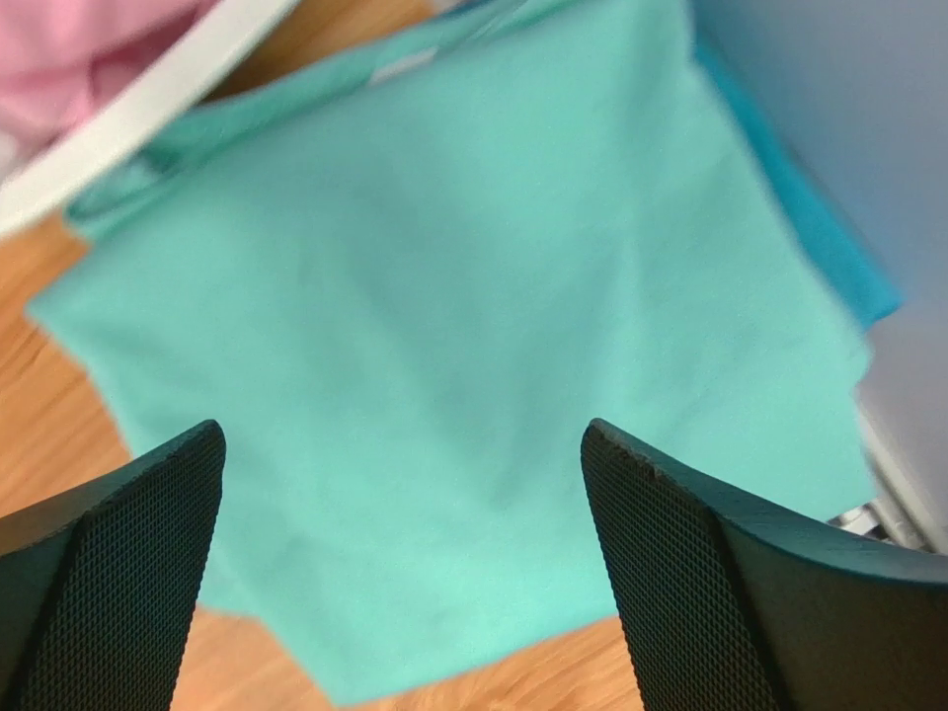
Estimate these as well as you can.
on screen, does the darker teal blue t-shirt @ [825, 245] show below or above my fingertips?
above
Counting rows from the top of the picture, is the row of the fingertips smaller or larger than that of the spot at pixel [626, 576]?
smaller
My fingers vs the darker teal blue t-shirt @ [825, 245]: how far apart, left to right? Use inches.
6.2 inches to the right
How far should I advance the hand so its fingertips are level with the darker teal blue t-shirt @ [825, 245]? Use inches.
~4.0 inches
